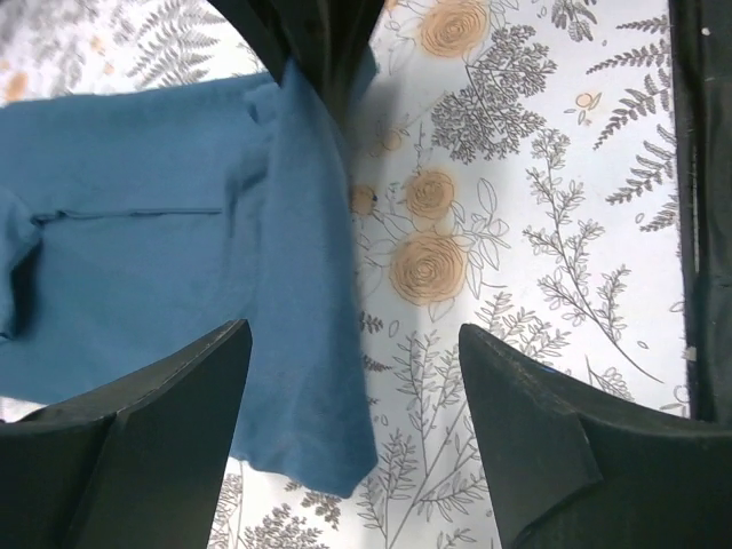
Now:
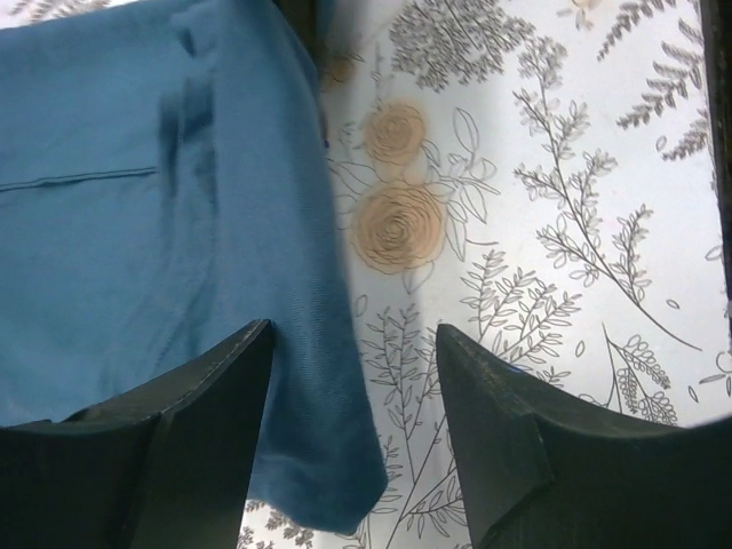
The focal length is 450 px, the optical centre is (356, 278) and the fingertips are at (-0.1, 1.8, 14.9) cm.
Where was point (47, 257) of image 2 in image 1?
[128, 273]
